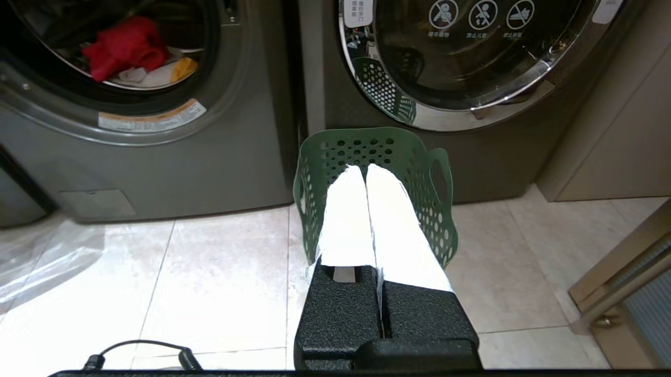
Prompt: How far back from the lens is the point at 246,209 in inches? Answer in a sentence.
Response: Measured from the camera, the point at 246,209 is 40.0in away.

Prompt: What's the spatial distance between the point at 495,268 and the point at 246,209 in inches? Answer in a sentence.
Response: Between the point at 495,268 and the point at 246,209, the distance is 28.4in.

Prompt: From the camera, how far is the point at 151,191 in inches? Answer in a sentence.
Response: The camera is separated from the point at 151,191 by 35.2in.

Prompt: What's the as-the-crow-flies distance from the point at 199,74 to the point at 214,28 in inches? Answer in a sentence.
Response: The real-world distance between the point at 199,74 and the point at 214,28 is approximately 4.2in.

